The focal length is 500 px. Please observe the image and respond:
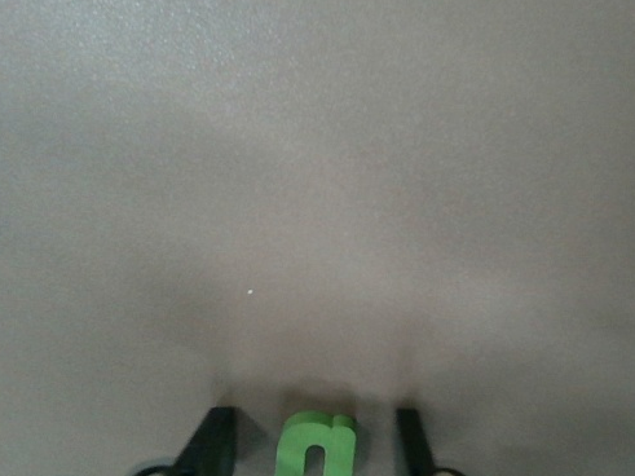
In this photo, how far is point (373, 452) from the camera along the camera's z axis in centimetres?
14.9

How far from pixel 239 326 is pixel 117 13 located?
9.3cm

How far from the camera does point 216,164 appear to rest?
0.144 metres

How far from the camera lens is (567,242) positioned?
141mm

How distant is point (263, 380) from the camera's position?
149mm

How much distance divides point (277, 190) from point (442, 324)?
62 mm

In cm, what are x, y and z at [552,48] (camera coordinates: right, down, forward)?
(6.5, -5.2, 13.7)

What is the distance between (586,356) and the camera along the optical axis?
14.4 centimetres

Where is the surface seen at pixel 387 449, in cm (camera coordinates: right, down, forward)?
(2.1, 6.5, 14.9)

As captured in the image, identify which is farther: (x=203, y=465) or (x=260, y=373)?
(x=260, y=373)

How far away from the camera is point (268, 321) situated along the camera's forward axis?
0.147 metres

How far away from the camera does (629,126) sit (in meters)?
0.137

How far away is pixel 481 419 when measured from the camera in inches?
5.78

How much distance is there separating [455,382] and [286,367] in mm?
51

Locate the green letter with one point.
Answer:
[339, 455]

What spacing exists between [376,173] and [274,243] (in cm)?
3.5
